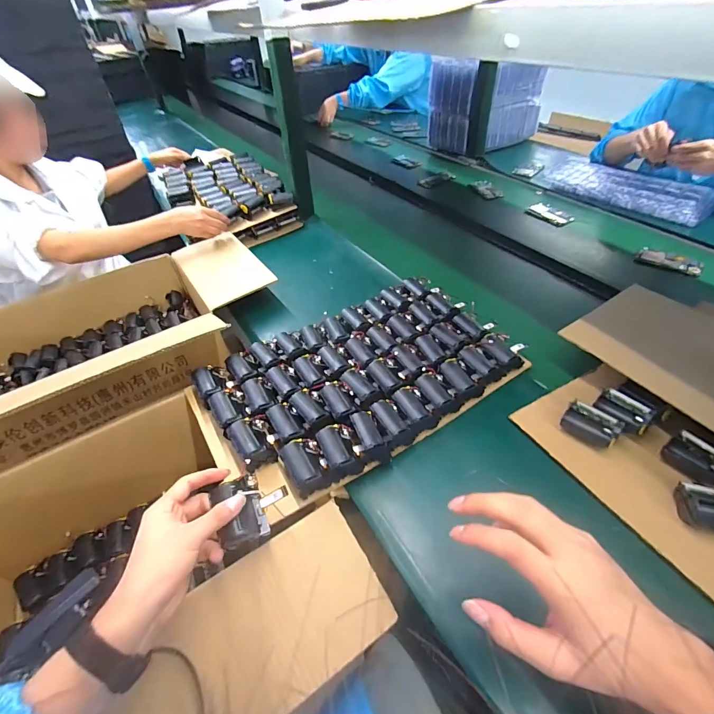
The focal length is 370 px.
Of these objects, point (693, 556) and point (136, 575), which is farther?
point (693, 556)

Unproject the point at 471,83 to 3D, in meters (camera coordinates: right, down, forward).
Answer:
(0.371, -0.887, 1.228)

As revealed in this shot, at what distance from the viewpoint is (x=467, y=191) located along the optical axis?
1227 millimetres

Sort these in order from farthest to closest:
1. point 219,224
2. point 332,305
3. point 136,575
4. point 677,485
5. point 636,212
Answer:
point 636,212, point 219,224, point 332,305, point 677,485, point 136,575

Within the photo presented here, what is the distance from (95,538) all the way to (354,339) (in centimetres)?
59.8

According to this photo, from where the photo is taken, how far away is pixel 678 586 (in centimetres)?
39.2

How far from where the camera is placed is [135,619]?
31.6 centimetres

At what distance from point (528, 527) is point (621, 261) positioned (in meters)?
0.925

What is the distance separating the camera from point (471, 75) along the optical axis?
3.981 feet

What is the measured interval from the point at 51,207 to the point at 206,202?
35.9 cm

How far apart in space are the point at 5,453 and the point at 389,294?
0.758 meters

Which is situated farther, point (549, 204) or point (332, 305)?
point (549, 204)

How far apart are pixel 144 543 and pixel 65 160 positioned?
3.971 ft

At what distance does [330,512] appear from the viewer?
47.8 cm

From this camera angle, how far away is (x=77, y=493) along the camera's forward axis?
2.206ft

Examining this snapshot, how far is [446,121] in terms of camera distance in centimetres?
136.1

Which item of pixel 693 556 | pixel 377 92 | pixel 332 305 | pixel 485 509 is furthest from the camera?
pixel 377 92

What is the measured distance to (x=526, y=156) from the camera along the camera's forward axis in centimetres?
142.6

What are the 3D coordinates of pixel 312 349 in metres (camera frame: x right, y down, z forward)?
(-0.080, -0.012, 0.662)

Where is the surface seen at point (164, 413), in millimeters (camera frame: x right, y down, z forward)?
(-353, 104, 684)

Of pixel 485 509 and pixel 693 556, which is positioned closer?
pixel 485 509

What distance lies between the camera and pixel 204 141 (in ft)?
5.555

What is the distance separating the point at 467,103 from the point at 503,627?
1.482 metres
